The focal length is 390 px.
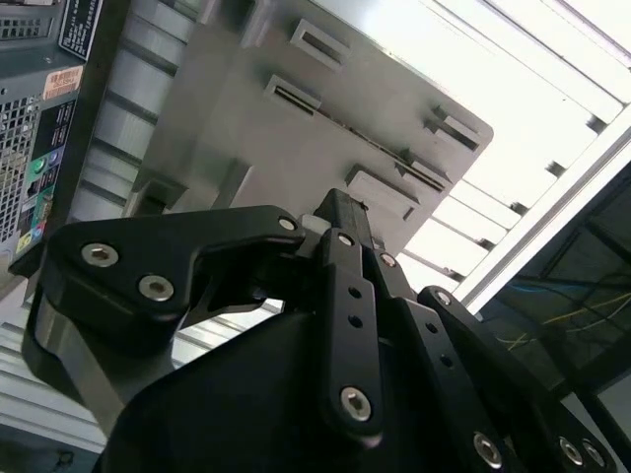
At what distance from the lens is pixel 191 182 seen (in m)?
0.305

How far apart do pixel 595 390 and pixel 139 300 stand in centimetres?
152.7

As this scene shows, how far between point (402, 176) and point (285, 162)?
87mm

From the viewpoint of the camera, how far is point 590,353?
145.3 cm

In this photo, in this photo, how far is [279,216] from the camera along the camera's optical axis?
12.1cm

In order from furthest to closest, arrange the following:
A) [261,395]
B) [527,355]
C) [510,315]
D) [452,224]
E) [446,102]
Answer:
[527,355]
[510,315]
[452,224]
[446,102]
[261,395]

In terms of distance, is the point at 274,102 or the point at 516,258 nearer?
the point at 274,102

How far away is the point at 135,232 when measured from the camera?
0.086 metres

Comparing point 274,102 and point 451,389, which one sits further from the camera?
point 274,102

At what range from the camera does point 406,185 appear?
0.985 ft

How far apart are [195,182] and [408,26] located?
0.619 ft

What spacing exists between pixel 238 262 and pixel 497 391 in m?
0.075

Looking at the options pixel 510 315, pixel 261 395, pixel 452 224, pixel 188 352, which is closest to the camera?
pixel 261 395

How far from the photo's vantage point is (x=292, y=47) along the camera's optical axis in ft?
0.837

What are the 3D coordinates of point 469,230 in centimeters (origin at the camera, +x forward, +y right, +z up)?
(33.0, 13.2, 0.3)

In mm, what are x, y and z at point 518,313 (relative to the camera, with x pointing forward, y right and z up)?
(1375, 724, -285)

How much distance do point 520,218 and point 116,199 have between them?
13.20 inches

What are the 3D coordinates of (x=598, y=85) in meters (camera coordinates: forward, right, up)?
(0.271, 0.200, 0.104)

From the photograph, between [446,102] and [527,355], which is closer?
[446,102]

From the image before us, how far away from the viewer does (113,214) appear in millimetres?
327

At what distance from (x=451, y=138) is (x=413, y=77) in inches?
1.92

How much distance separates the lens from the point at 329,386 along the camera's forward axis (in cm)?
6.5

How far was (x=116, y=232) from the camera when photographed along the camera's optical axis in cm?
8.3
